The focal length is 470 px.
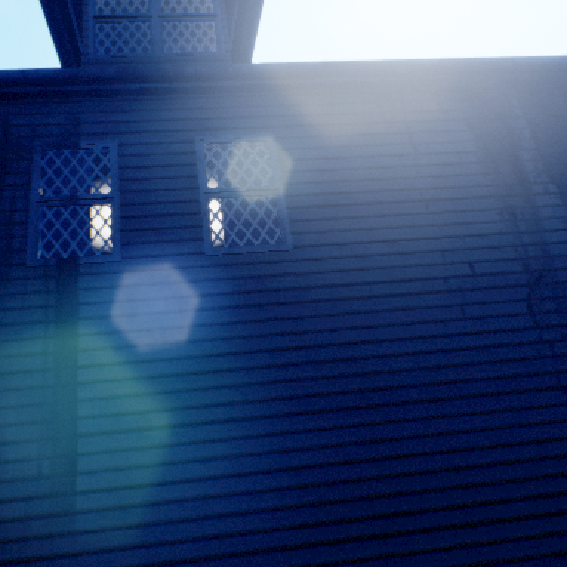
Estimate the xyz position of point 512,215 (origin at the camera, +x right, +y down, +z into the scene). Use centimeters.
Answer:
(285, -91, 644)

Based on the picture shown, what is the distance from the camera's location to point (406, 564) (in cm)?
510

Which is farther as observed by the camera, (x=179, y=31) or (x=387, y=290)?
(x=179, y=31)

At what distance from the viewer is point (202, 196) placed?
557 centimetres

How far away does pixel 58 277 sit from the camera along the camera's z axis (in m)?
5.01

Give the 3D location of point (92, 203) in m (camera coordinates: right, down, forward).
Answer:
(-2.28, -0.95, 5.31)

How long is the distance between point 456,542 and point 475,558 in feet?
0.71

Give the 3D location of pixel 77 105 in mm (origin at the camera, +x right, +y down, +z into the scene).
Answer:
(-2656, -2291, 5578)

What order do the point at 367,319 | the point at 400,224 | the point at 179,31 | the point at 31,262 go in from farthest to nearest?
the point at 179,31, the point at 400,224, the point at 367,319, the point at 31,262

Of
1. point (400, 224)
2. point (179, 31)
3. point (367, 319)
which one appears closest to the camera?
point (367, 319)

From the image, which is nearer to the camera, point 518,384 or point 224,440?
point 224,440

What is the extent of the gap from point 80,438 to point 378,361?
323cm

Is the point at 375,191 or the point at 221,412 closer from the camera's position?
the point at 221,412

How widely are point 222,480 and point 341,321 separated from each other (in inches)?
81.7

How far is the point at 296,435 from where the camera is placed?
17.0ft

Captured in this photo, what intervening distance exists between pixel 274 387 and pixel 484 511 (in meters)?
2.38

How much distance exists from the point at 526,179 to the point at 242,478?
5154mm

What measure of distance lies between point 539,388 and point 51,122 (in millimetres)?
6517

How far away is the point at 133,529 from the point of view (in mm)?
4621

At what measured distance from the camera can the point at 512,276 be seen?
6198 mm

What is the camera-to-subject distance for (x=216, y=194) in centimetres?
567

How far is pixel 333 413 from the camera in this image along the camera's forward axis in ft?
17.4

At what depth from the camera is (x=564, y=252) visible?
644 centimetres
